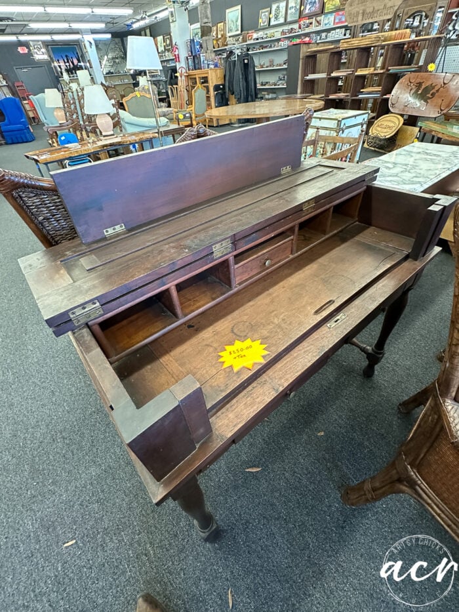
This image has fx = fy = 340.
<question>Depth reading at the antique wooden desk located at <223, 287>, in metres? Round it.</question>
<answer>1.2 meters.</answer>
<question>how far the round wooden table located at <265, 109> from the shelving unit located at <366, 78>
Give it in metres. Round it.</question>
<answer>2.5 meters.</answer>
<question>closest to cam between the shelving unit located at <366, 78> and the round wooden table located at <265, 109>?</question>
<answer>The round wooden table.</answer>
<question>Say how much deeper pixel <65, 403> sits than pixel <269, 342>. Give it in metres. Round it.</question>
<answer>0.7 meters.</answer>
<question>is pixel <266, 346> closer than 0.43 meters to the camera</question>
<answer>No.</answer>
